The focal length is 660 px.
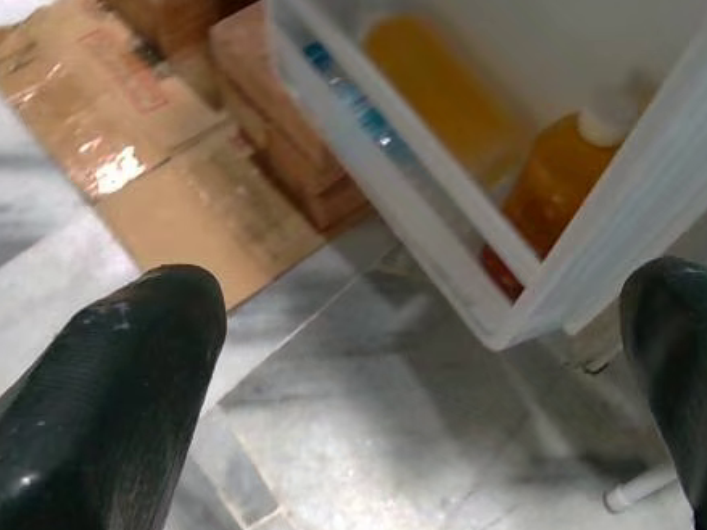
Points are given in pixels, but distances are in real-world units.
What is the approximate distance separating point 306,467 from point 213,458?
102 millimetres

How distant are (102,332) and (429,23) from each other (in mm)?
461

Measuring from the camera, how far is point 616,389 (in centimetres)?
76.8

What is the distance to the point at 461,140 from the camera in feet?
1.52

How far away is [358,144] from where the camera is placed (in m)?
0.50

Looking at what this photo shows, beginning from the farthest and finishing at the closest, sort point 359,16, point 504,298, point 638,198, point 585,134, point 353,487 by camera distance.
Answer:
point 353,487
point 359,16
point 504,298
point 585,134
point 638,198

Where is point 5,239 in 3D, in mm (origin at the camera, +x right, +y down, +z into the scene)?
(-436, -32, 839)

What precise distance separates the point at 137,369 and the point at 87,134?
3.027 ft

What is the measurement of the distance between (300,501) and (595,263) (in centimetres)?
46.9

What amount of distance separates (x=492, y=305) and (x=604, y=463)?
1.265 feet

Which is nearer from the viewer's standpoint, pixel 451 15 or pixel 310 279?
pixel 451 15

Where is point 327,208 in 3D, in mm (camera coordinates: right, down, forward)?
(-33, -70, 824)

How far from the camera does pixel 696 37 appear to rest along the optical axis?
215mm

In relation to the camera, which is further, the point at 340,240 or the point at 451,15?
the point at 340,240

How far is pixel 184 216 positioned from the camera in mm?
853

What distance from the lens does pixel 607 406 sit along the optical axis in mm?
756

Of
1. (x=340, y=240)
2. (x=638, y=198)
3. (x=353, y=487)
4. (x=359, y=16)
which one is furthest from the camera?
(x=340, y=240)

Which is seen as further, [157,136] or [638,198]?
[157,136]

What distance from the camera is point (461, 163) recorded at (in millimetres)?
456

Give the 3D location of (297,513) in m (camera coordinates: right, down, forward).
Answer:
(-0.060, 0.262, 0.697)

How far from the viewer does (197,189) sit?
0.87 m

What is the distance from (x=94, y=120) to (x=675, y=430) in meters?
0.95

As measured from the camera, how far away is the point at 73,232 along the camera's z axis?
0.84 meters
